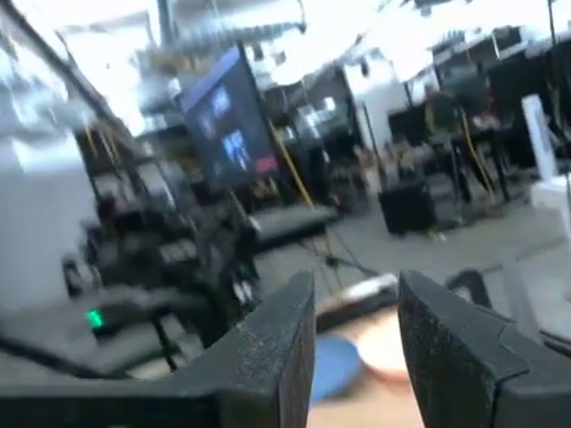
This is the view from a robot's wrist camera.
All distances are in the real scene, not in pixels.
Between the point at (320, 62) and the point at (326, 142), the distance is 0.8 metres.
The range from the camera to the point at (520, 100) is 3.8 metres.
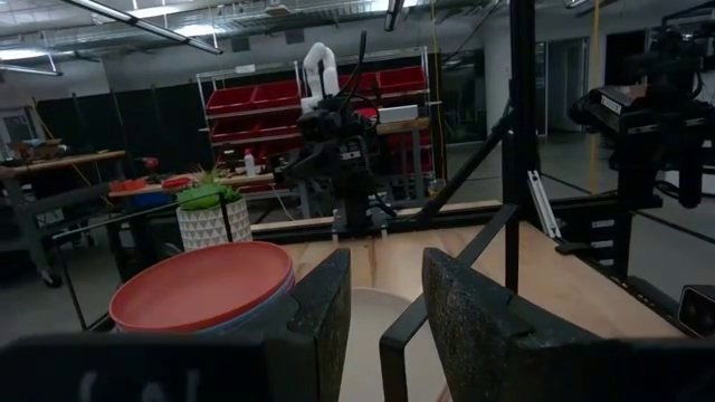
Between the point at (45, 308) and the point at (107, 270), the distance is 0.6 metres.
The range from the camera to the point at (107, 270) is 3.1 metres.
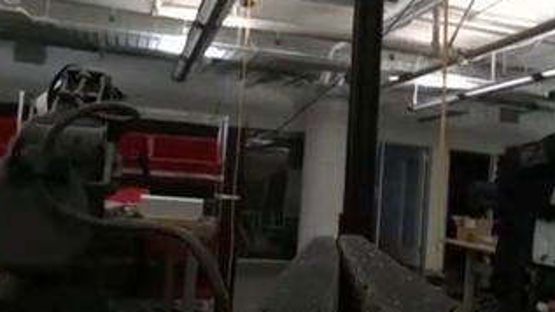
Between the point at (482, 63) and the point at (496, 4), the distance is 0.8 metres.
The range from the camera to the point at (400, 172) is 4.9 metres.
